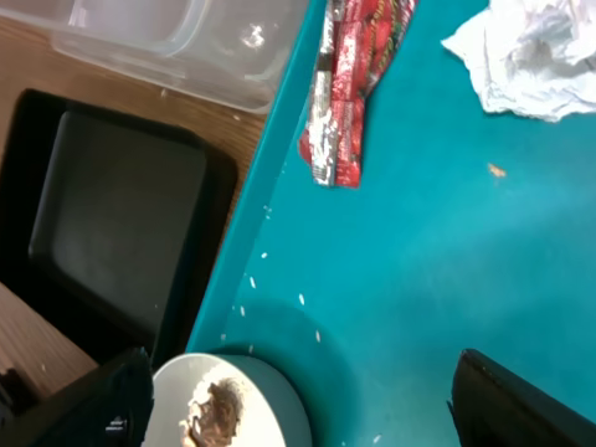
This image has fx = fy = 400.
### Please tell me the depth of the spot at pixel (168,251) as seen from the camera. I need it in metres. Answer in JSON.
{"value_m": 0.328}

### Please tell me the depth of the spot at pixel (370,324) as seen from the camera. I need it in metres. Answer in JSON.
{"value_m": 0.238}

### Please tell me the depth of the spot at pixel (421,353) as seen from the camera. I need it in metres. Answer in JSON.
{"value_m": 0.222}

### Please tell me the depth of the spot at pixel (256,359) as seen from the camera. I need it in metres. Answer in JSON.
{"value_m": 0.267}

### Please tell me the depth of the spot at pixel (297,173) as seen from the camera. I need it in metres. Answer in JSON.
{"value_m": 0.272}

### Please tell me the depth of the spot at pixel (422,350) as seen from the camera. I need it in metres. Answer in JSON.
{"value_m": 0.222}

